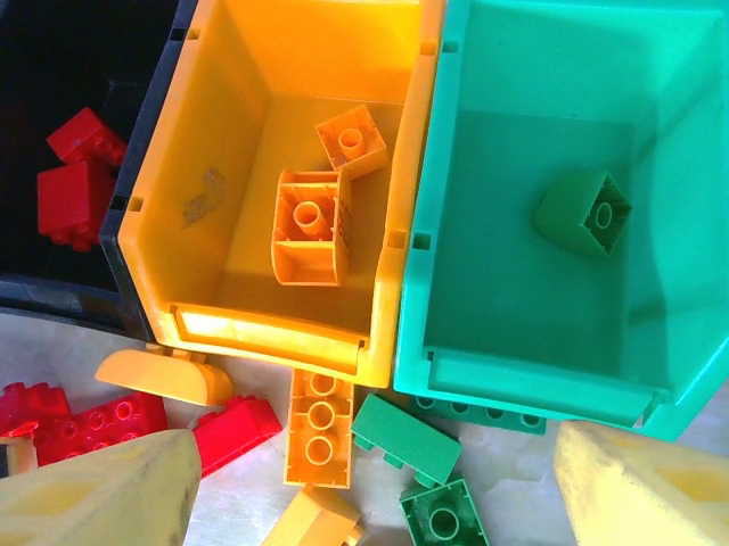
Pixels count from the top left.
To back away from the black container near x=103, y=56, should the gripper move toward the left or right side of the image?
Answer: right
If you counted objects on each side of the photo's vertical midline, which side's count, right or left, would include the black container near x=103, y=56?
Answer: left
